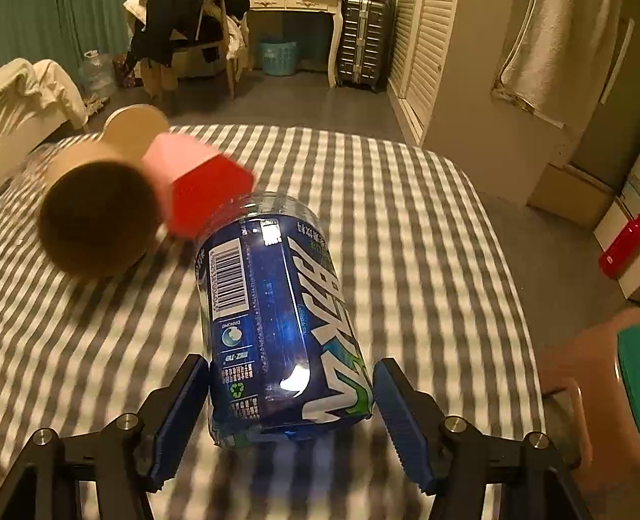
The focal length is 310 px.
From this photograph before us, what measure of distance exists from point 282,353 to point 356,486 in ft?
0.291

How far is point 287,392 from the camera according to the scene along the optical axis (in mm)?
88

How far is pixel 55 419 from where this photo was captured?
0.368ft

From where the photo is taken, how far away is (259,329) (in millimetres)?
101

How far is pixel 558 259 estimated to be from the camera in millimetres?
1066

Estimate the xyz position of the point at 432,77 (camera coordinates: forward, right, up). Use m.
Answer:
(1.150, 0.513, 0.815)

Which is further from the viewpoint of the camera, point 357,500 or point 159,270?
point 159,270

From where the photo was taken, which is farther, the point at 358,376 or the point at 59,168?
the point at 59,168

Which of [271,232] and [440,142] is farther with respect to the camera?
[440,142]

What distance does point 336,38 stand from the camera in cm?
172.7

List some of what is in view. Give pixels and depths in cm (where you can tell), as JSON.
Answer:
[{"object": "blue-labelled cut bottle cup", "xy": [282, 320], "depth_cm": 10.2}, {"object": "teal lid", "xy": [635, 386]}]

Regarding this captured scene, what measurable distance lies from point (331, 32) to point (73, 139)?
7.445 feet

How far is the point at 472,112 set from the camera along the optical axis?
1.008 meters

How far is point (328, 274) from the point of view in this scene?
0.418 feet

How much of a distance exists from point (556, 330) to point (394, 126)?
1.336m

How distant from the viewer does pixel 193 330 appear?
0.553ft

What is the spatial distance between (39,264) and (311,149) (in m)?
0.289

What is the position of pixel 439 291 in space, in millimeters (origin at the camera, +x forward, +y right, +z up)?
(208, 85, -21)
